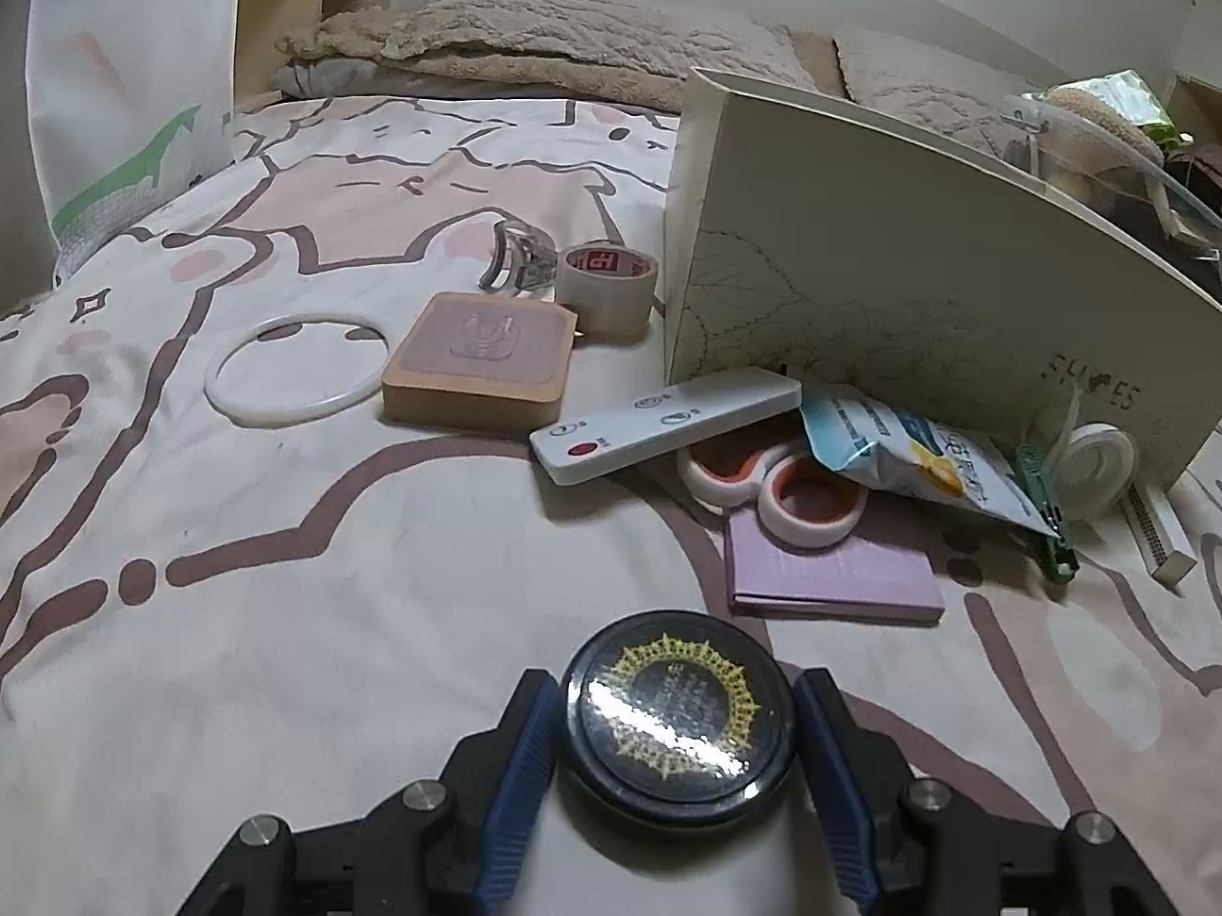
(1) With sorted(objs, key=lambda o: o.x), would the blue snack packet located at (927, 456) appear before or after a detection at the image's centre column?
Solution: after
(2) Would rotating the camera to the right push the lilac notepad located at (832, 574) further from the centre of view?
Solution: no
(3) If I want to set a napkin beside the metal clip located at (515, 259) on the side facing the white tape roll located at (1097, 466), which side of the metal clip located at (515, 259) is that in the image, right or left?
Solution: right
